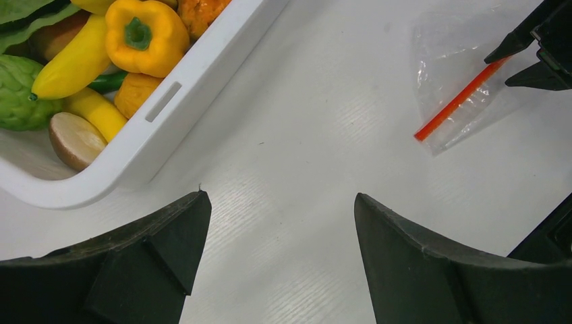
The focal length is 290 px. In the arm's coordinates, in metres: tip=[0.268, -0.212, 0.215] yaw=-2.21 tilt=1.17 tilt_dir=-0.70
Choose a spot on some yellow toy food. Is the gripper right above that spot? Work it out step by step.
Yellow toy food: at (86, 104)
Spot straight below the gripper: (266, 226)
Error right in the picture ~ -0.203 m
Error up in the picture ~ 0.126 m
Picture right, in the arm's axes = (cos(yaw), sin(yaw)) = (cos(-2.21), sin(-2.21)) = (-0.597, -0.803)
Picture up, in the arm's axes = (-sin(yaw), cos(yaw)) = (0.803, -0.597)
Move = error right * picture right + error up * picture up = -0.203 * (-0.597, -0.803) + 0.126 * (0.803, -0.597) = (0.222, 0.088) m
Target = tip + move = (0.268, -0.212) + (0.222, 0.088) = (0.490, -0.124) m
Length of the move = sqrt(0.222**2 + 0.088**2) = 0.239 m
Lined up (within 0.02 m)? 0.239 >= 0.02, so no
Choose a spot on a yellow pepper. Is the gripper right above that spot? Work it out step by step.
Yellow pepper: at (148, 42)
Spot straight below the gripper: (266, 226)
Error right in the picture ~ -0.122 m
Error up in the picture ~ 0.165 m
Picture right, in the arm's axes = (cos(yaw), sin(yaw)) = (cos(-2.21), sin(-2.21)) = (-0.597, -0.803)
Picture up, in the arm's axes = (-sin(yaw), cos(yaw)) = (0.803, -0.597)
Move = error right * picture right + error up * picture up = -0.122 * (-0.597, -0.803) + 0.165 * (0.803, -0.597) = (0.205, -0.001) m
Target = tip + move = (0.268, -0.212) + (0.205, -0.001) = (0.473, -0.213) m
Length of the move = sqrt(0.205**2 + (-0.001)**2) = 0.205 m
Lined up (within 0.02 m)? 0.205 >= 0.02, so no
